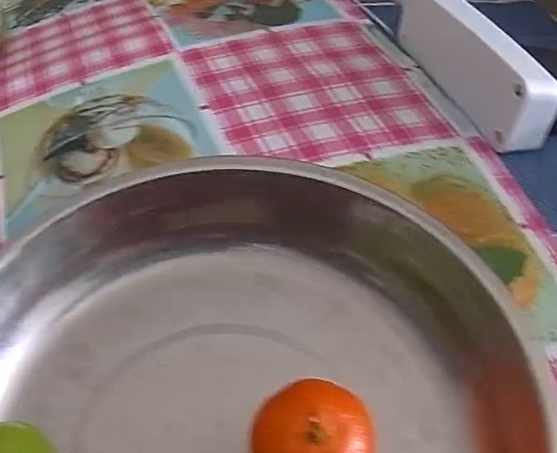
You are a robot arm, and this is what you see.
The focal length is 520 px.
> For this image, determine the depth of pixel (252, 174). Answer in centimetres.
21.1 cm
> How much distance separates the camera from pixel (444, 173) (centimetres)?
25.9 cm
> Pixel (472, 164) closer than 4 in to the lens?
No
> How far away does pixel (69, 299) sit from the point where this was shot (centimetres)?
20.1 cm
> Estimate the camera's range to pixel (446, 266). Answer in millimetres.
188 mm
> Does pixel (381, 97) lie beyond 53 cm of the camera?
No
